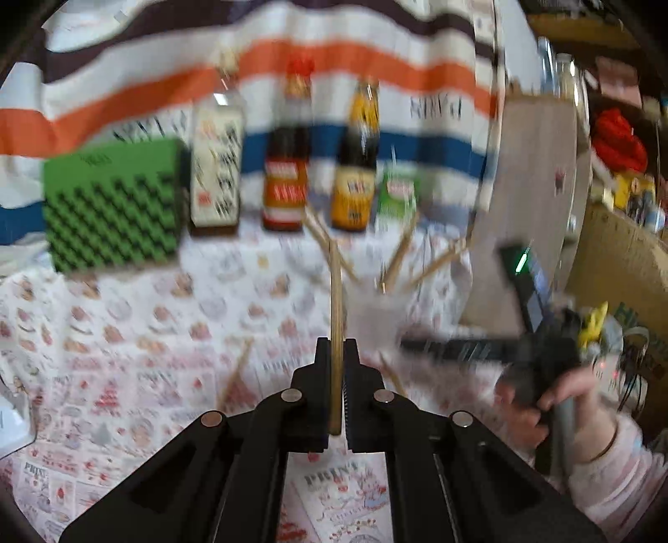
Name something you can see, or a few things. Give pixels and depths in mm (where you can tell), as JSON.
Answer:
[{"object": "clear plastic cup", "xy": [372, 321]}, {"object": "wooden chopstick", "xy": [335, 300]}, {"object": "green checkered box", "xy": [112, 205]}, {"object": "green drink carton", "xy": [398, 196], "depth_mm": 403}]

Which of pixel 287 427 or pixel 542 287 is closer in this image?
pixel 287 427

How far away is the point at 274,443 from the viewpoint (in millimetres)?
57

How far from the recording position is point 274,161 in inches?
11.95

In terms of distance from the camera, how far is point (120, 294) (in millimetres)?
234

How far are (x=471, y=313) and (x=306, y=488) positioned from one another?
0.473m

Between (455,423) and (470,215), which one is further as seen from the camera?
(470,215)

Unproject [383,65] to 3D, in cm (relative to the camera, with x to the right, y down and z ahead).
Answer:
(8.2, -34.2, 30.0)

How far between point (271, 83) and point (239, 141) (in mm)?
101

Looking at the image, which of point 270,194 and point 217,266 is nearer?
point 217,266

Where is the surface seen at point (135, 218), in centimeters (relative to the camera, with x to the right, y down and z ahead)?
(-19.9, -6.2, 19.9)

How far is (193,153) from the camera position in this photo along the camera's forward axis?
0.243 m

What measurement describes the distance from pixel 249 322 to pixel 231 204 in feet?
0.533

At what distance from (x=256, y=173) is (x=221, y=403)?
0.965 feet

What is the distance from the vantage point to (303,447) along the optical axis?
0.221 ft

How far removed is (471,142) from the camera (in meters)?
0.337

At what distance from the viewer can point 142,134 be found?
0.255 m

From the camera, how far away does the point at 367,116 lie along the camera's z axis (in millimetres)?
309
